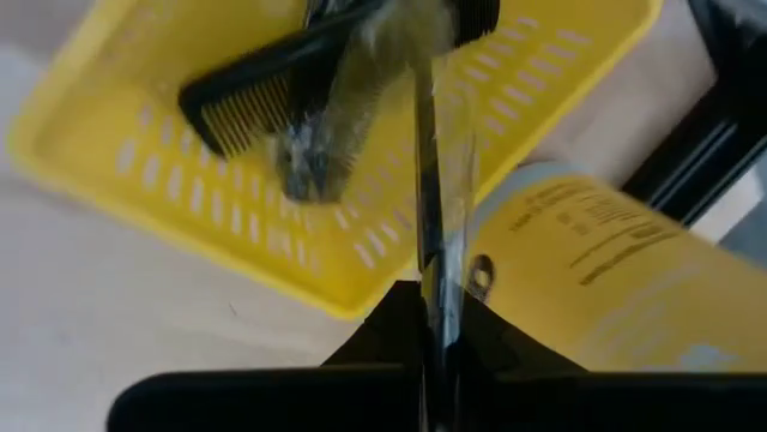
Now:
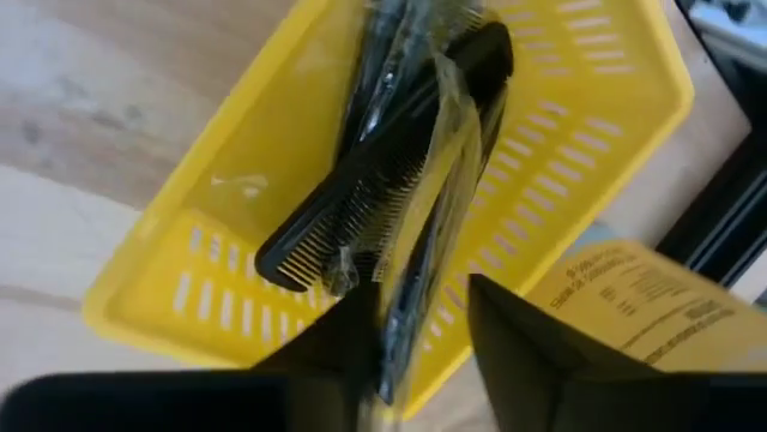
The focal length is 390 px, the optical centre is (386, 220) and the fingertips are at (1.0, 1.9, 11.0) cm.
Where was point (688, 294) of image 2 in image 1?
[637, 219]
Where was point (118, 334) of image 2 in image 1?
[51, 174]
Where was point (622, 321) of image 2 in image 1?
[576, 239]
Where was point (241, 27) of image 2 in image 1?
out of view
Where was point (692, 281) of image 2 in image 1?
[646, 211]
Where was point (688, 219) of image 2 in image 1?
[652, 162]
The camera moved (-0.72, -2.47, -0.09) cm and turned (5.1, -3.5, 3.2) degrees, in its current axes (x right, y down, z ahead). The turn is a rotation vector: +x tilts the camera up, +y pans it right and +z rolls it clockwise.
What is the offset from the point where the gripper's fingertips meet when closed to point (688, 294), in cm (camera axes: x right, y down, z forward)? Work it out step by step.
Same point in image 1: (637, 219)
Lens distortion: small
Corrected for the turn = (637, 219) rotated by (-5.1, 3.5, -3.2) degrees = (673, 239)
Disparity in y = 239 − 294 = -55 px
Pixels from centre = 239 − 220 = 19 px
Depth = (focal length × move down − pixels from centre × move ahead) / disparity = (390 × (-2.47) − 19 × (-0.09)) / (-55) = (-963.3 − (-1.71)) / (-55) = -961.59 / (-55) = 17.5 cm
Right of the camera ≈ 13.8 cm
Down from the camera ≈ 3.4 cm
Offset = (right, down, depth) − fingertips = (13.8, 3.4, 17.5) − (1.0, 1.9, 11.0) = (12.8, 1.5, 6.5) cm
Between the fingers? no
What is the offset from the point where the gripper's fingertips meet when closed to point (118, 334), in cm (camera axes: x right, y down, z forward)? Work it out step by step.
Same point in image 1: (51, 174)
Lens distortion: small
Corrected for the turn = (51, 174) rotated by (-5.1, 3.5, -3.2) degrees = (91, 227)
Disparity in y = 227 − 334 = -107 px
Pixels from centre = 227 − 220 = 7 px
Depth = (focal length × move down − pixels from centre × move ahead) / disparity = (390 × (-2.47) − 7 × (-0.09)) / (-107) = (-963.3 − (-0.63)) / (-107) = -962.67 / (-107) = 9.0 cm
Right of the camera = (x − centre x) × depth / focal length = (118 − 386) × 9.0 / 390 = -6.2 cm
Down from the camera = (y − centre y) × depth / focal length = (334 − 220) × 9.0 / 390 = 2.6 cm
Offset = (right, down, depth) − fingertips = (-6.2, 2.6, 9.0) − (1.0, 1.9, 11.0) = (-7.2, 0.7, -2.0) cm
Between the fingers? no
